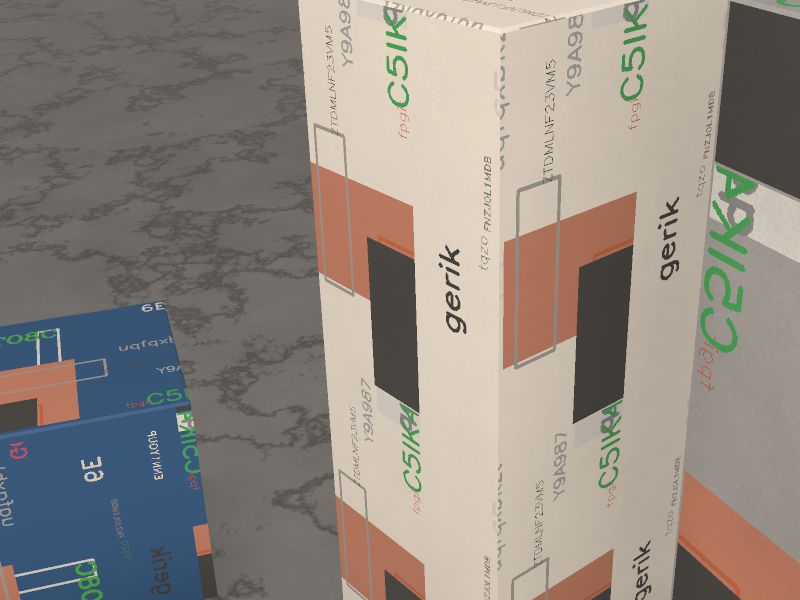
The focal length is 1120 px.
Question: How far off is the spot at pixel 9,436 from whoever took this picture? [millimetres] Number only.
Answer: 328

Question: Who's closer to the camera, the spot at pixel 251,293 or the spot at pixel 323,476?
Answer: spot at pixel 323,476

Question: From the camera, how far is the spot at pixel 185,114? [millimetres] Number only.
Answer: 860

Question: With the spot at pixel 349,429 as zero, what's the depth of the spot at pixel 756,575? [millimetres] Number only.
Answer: -64

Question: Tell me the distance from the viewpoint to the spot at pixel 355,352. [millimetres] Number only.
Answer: 293

